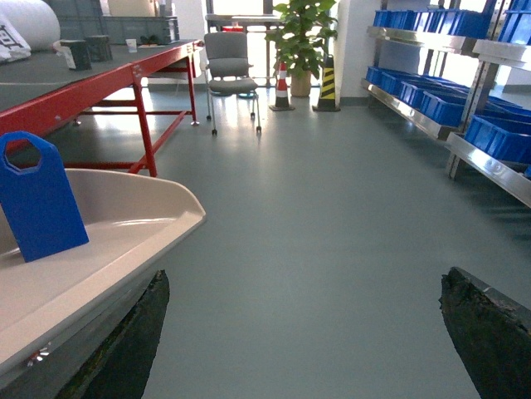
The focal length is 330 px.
In this image, the depth of the tray at column 135, row 215 is roughly 30.4 centimetres.
Compared with the jaws, the tray at column 135, row 215 is off to the left.
